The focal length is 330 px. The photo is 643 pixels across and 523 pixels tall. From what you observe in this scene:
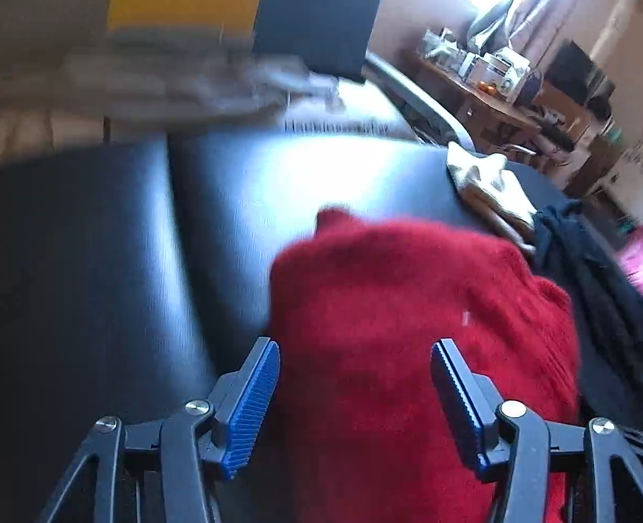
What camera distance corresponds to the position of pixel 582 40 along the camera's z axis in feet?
4.511

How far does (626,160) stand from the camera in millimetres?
1695

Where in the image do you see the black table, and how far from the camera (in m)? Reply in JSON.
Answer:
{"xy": [95, 231], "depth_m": 0.221}

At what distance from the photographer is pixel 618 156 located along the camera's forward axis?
1.741 meters

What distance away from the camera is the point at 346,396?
142 millimetres

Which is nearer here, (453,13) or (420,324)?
(420,324)

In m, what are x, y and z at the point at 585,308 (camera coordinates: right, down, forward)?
(0.338, 0.064, 0.318)

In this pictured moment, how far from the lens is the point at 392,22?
3.366ft

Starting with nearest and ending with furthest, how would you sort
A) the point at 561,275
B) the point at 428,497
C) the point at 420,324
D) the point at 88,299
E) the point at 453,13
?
1. the point at 428,497
2. the point at 420,324
3. the point at 88,299
4. the point at 561,275
5. the point at 453,13

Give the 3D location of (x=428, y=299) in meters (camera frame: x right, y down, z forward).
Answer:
(0.057, 0.021, 0.168)

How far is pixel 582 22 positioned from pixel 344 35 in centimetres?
200.7

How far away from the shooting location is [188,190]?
0.921 ft

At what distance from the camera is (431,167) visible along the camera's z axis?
18.16 inches

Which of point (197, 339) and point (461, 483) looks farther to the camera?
point (197, 339)

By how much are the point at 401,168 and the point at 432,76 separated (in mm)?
994

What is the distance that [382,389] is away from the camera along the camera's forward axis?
0.139 metres

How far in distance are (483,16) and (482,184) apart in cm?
130.6

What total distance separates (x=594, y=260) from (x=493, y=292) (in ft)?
1.059
